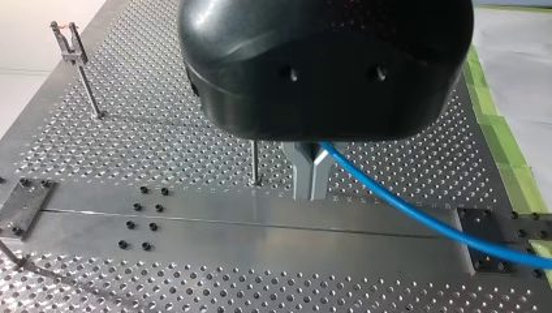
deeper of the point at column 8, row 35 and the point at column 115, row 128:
The point at column 8, row 35
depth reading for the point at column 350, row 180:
0.599 m
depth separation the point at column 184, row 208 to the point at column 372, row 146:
0.095 m
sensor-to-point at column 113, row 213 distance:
0.545 m
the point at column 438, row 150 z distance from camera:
0.648 m
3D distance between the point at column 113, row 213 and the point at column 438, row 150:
0.505 m
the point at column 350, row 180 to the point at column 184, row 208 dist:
0.248 m
